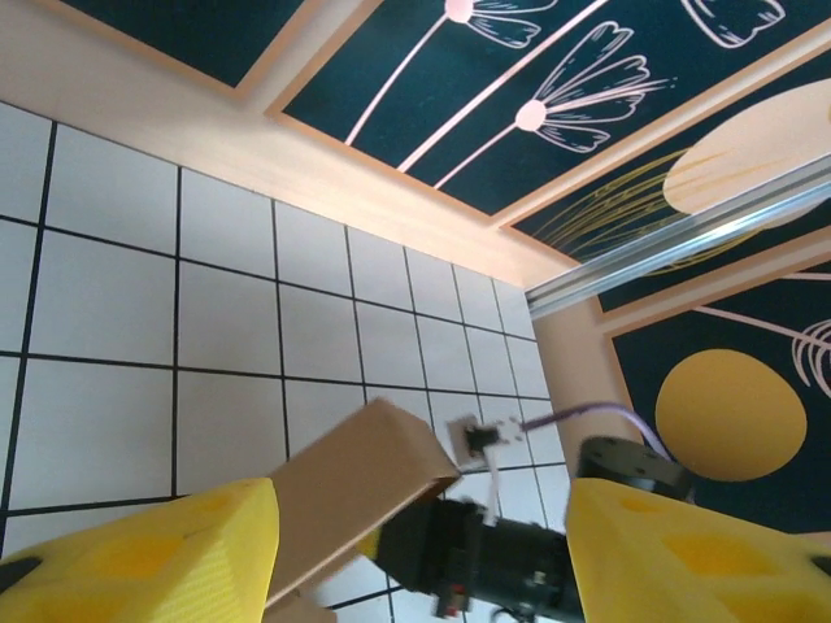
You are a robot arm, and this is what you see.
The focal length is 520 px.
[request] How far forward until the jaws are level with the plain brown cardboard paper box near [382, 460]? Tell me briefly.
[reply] Estimated 12.8 centimeters.
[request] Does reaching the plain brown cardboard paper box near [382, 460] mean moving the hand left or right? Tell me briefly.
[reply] Looks like left.
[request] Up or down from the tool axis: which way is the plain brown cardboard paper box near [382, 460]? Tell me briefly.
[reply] Move down.
